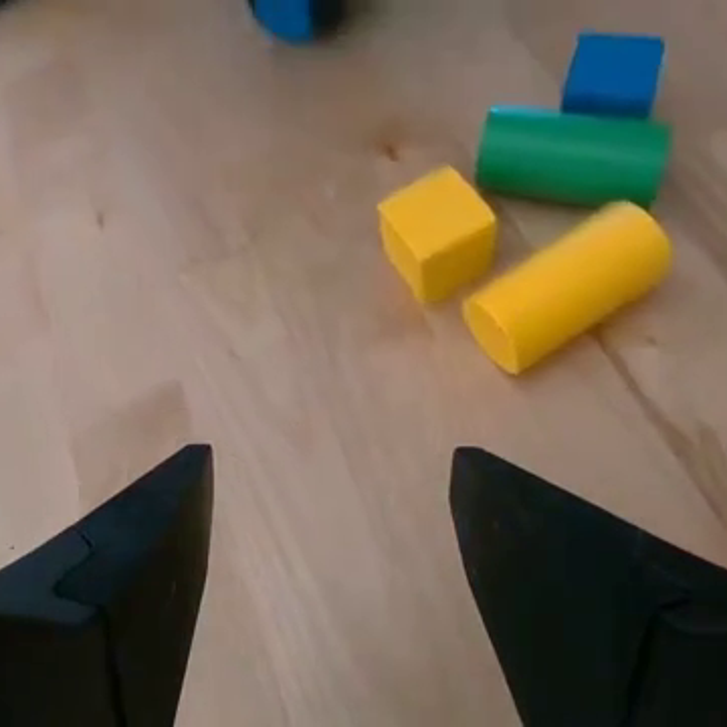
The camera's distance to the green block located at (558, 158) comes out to 22.3 centimeters.
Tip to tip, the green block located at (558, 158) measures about 5.9 centimeters.
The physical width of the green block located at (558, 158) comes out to 2.9 centimeters.
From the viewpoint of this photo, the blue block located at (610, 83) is 22.4 centimeters away.
